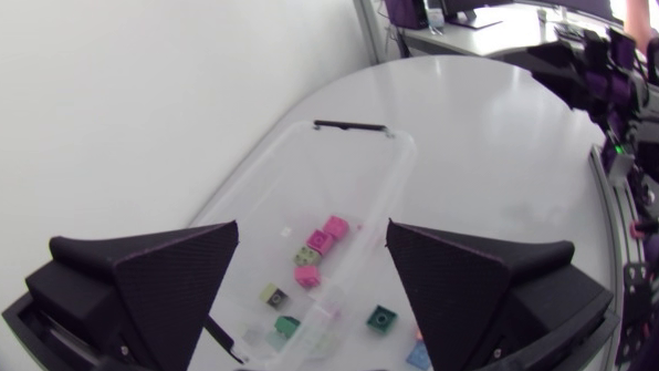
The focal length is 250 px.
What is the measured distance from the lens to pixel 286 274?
39.1 cm

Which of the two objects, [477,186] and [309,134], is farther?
[477,186]

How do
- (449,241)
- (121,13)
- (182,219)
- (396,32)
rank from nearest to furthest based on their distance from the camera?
(449,241) → (121,13) → (182,219) → (396,32)

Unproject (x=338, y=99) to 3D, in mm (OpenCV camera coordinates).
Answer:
(32, -274, 765)

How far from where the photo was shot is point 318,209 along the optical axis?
45.3cm

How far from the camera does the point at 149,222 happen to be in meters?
0.459

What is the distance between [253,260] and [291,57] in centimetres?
69.1

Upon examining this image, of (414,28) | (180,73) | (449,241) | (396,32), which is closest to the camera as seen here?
(449,241)

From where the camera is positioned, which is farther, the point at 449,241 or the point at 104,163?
the point at 104,163

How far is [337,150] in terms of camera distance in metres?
0.354

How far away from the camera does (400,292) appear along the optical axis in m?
0.322

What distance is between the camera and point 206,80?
531 millimetres

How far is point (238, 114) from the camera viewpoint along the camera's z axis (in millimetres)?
642

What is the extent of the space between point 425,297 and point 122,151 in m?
0.558

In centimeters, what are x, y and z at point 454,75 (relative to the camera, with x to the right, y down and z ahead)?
(40.8, -33.7, 67.4)

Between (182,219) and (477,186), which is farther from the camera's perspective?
(182,219)

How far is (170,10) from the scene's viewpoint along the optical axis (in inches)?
15.25

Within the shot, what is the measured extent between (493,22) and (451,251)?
5.103 feet

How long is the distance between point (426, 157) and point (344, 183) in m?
0.201

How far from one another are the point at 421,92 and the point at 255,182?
561 millimetres

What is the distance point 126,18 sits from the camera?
302 millimetres

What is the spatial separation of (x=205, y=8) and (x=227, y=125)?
0.332m

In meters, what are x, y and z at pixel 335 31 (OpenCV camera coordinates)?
(0.039, -0.714, 1.014)
